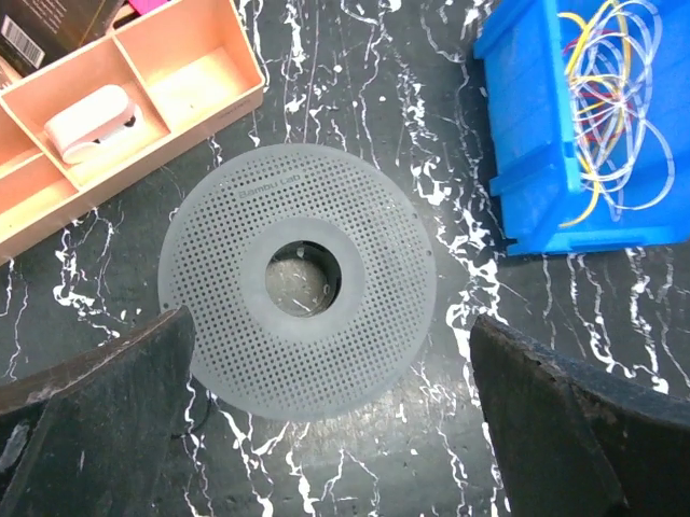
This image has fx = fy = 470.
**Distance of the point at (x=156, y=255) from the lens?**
377 mm.

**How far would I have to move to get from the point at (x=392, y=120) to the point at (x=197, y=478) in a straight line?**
349 mm.

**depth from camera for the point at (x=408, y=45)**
443 mm.

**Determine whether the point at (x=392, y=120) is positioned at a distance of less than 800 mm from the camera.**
Yes.

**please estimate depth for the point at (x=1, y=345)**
347 mm.

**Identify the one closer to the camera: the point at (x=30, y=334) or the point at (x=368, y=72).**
The point at (x=30, y=334).

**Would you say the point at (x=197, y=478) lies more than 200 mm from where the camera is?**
Yes.

